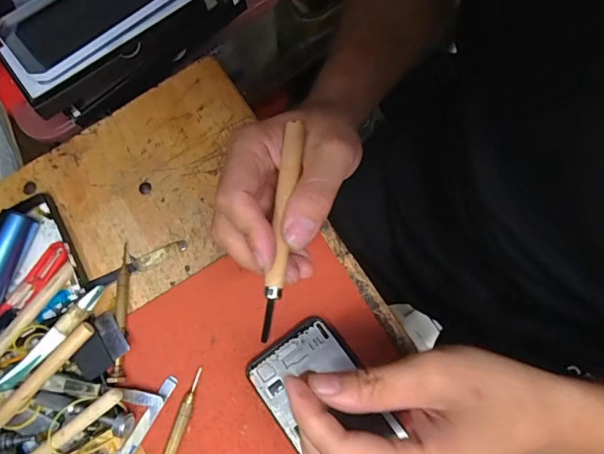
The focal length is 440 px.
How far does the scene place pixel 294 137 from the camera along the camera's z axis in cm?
26.1

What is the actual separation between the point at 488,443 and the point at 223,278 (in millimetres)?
218

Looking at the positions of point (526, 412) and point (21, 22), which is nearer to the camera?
point (526, 412)

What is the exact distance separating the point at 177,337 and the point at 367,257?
11.87 inches

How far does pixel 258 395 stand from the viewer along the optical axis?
1.087 ft

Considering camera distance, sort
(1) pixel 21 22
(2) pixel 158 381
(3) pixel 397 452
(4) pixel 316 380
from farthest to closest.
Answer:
(1) pixel 21 22
(2) pixel 158 381
(4) pixel 316 380
(3) pixel 397 452

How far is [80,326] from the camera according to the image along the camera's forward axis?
0.327 meters

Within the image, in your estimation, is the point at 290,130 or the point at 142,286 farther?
the point at 142,286

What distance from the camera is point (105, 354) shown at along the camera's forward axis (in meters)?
0.334

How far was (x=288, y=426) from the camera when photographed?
0.319m

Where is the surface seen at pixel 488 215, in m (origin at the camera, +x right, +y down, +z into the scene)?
(0.168, -0.011, 0.404)

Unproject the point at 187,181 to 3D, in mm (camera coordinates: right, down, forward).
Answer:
(-101, -40, 381)

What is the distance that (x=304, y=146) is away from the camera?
261 millimetres

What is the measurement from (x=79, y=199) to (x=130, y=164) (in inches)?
2.15

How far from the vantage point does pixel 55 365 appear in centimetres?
32.4

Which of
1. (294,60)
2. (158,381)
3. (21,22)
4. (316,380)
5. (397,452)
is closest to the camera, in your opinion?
(397,452)

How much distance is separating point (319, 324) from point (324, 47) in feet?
1.419

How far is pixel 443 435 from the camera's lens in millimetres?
206

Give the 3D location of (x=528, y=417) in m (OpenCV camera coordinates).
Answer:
(0.110, 0.093, 0.219)

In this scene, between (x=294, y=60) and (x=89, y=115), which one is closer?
(x=89, y=115)

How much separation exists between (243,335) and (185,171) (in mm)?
151

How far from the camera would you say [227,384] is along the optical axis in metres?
0.335

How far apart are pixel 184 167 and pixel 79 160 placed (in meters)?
0.098
